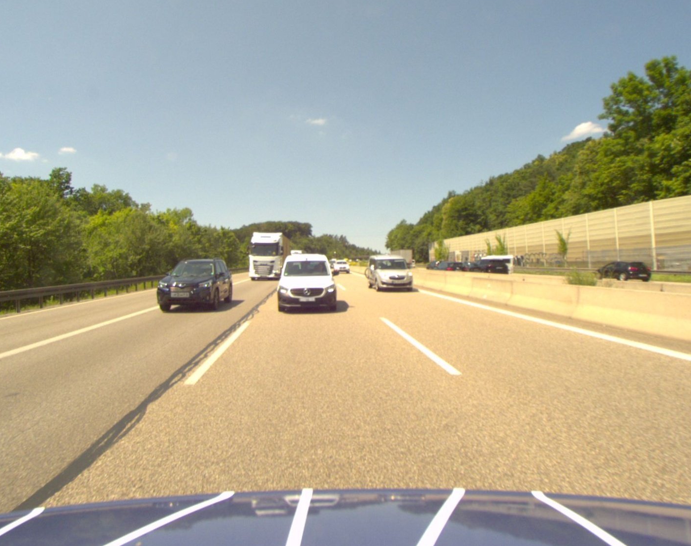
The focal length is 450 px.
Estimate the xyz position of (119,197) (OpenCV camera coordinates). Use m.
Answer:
(-37.79, -12.46, 71.00)

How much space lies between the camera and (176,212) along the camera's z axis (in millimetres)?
68290

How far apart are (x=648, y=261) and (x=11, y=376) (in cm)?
4292

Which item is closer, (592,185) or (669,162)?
(669,162)

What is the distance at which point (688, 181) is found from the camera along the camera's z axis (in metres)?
37.5

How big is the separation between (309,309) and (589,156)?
45.1m

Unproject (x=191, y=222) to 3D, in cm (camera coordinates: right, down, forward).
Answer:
(-2355, -762, 6560)

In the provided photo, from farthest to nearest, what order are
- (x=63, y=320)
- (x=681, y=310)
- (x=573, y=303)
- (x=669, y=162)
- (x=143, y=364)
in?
(x=669, y=162) → (x=63, y=320) → (x=573, y=303) → (x=681, y=310) → (x=143, y=364)

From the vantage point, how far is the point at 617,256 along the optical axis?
41390mm

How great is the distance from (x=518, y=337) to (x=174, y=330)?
7.92 metres

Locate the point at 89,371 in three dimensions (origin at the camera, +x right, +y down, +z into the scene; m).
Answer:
(-4.05, 1.56, 6.74)

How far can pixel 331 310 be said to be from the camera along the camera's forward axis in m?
14.9

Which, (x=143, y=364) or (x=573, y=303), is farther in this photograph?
(x=573, y=303)

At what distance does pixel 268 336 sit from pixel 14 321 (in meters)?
8.44

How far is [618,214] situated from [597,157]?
34.4 ft

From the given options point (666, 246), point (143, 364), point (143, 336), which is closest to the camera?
point (143, 364)

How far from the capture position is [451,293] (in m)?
20.4

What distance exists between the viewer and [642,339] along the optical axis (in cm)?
908

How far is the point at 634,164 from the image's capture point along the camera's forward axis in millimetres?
40899

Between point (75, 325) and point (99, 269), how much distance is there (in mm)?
29012

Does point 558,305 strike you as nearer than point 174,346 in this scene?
No

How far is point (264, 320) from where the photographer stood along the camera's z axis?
1249 cm

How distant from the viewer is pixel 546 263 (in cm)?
5289
